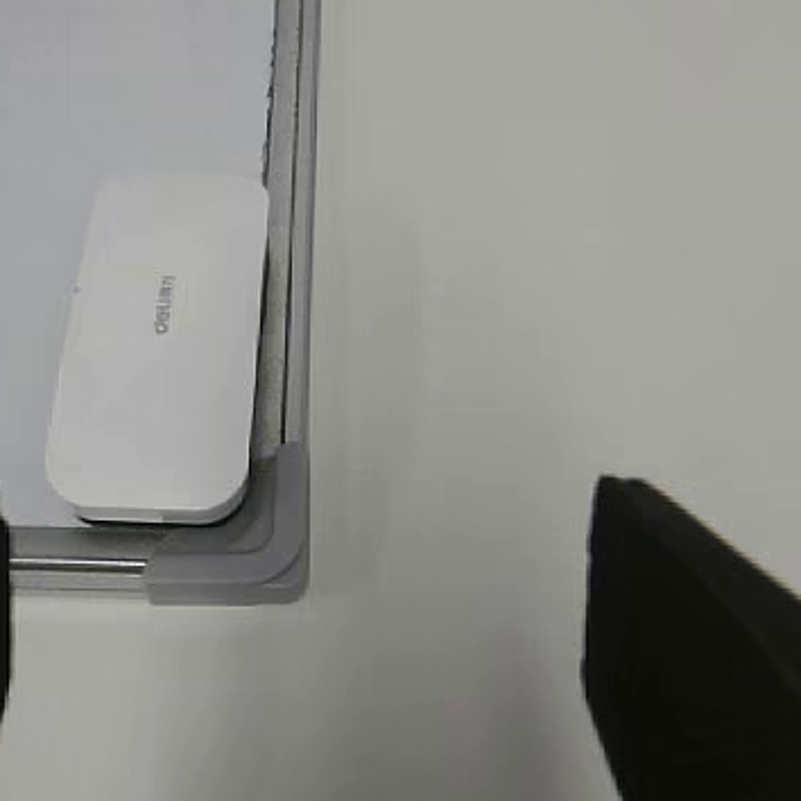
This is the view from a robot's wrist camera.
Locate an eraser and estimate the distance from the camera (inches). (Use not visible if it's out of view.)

(157, 379), 13in

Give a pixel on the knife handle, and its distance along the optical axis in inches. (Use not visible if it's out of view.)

not visible

